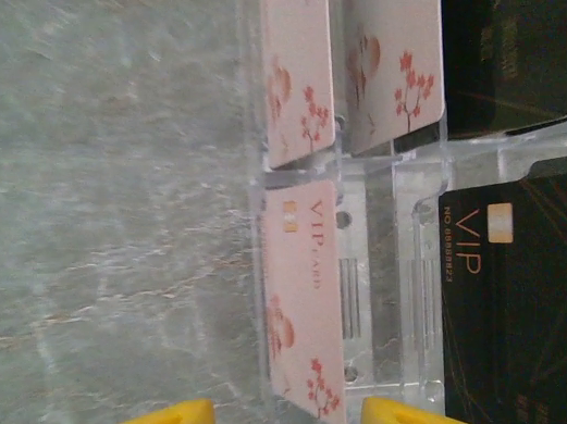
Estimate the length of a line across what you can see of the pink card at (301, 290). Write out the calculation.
True span ≈ 8.7 cm
Endpoints: (297, 185), (307, 411)
Span in the image = √((307 - 297)² + (411 - 185)²) = 226 px
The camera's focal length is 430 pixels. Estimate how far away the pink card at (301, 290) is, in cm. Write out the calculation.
Depth = focal length × true span / span in the image = 430 × 8.7 / 226 = 16.6 cm
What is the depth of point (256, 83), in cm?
18.3
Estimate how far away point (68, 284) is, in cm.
18.6
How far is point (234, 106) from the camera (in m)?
0.18
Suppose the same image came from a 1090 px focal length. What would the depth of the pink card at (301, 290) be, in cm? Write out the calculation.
Depth = focal length × true span / span in the image = 1090 × 8.7 / 226 = 42.0 cm
